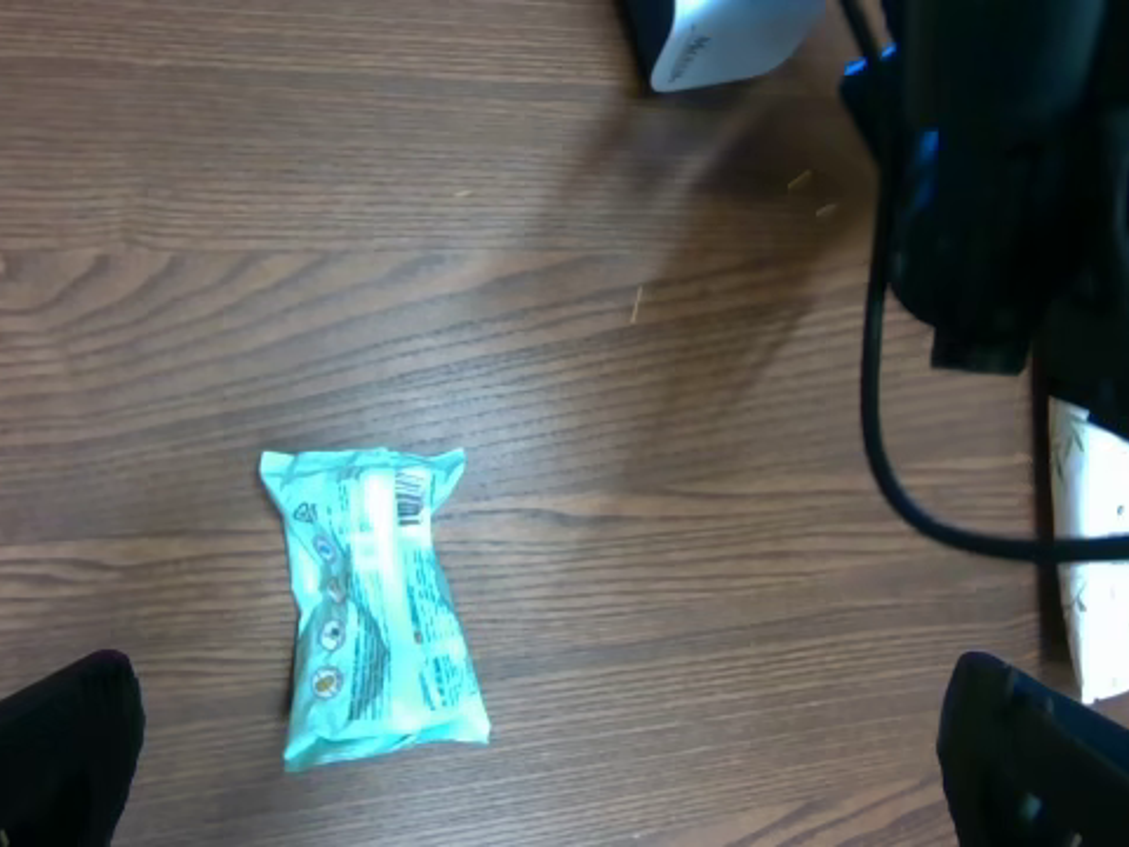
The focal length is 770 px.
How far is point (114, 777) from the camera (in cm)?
9.1
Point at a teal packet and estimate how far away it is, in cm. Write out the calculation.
Location: (386, 697)
Edge pixels: (362, 451), (388, 751)
Span in pixels = √((388 - 362)² + (751 - 451)²) = 301 px
Physical span ≈ 12.3 cm
Depth = focal length · physical span / span in pixels = 770 · 12.3 / 301 = 31.5 cm
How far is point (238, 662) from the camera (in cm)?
32.1
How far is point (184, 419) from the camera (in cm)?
32.9
